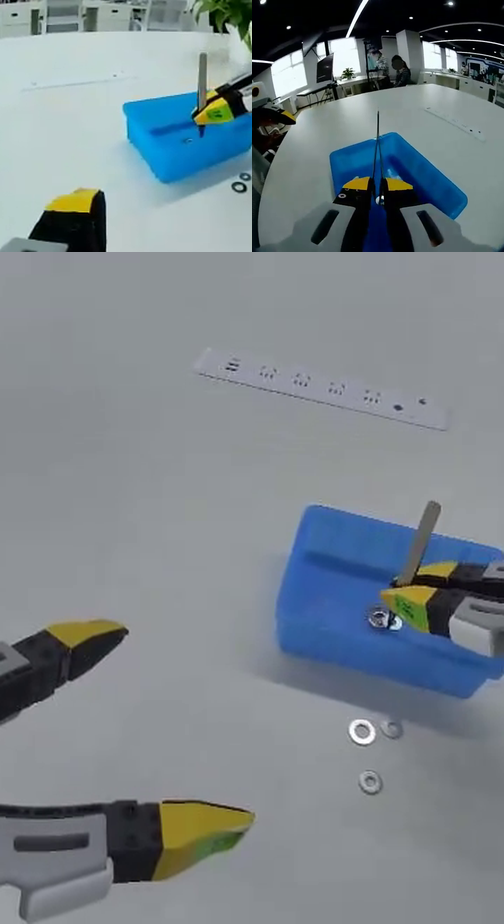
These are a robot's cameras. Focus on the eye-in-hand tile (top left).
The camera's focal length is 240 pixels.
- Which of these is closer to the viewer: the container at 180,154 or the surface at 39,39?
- The container at 180,154.
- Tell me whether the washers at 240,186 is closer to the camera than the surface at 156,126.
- Yes.
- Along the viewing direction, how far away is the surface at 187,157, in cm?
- About 26.5 cm.
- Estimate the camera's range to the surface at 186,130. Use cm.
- About 36.7 cm.
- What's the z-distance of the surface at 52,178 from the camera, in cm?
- About 28.1 cm.
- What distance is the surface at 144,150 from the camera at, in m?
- About 0.301 m.
